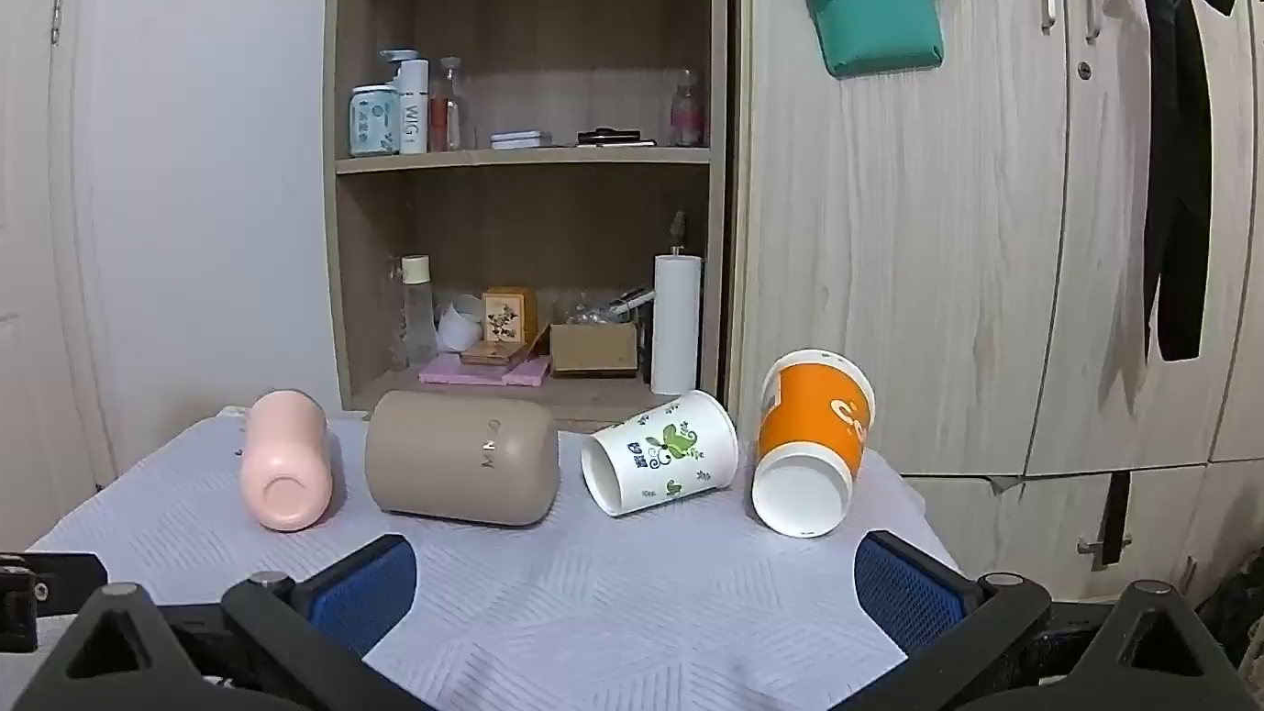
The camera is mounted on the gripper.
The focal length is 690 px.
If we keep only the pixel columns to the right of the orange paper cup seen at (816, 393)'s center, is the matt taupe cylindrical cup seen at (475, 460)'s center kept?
no
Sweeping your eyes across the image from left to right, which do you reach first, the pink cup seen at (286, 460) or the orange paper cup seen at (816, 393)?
the pink cup
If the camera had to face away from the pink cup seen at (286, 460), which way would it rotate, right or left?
right
